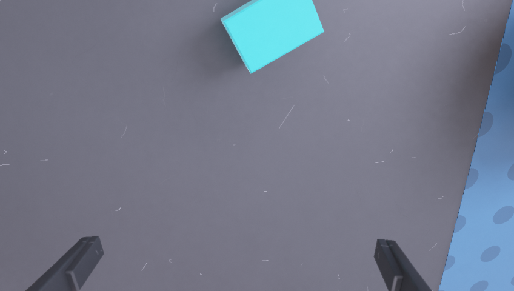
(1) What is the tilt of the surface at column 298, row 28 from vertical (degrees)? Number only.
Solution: 90
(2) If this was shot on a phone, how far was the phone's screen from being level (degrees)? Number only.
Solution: 27
